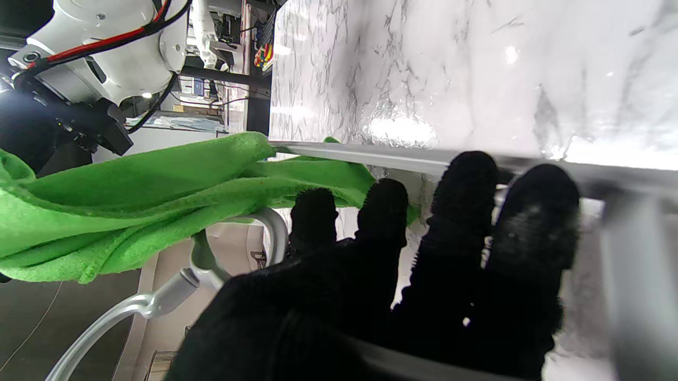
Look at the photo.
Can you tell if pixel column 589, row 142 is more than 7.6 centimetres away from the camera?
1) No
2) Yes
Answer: 2
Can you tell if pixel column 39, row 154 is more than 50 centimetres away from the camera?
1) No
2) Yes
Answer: 1
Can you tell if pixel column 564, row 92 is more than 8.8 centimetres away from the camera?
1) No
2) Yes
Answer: 2
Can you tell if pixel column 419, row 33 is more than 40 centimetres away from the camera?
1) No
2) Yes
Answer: 1
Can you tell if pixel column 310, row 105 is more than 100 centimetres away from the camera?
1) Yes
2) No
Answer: 2
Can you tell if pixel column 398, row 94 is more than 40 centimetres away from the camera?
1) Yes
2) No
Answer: 2
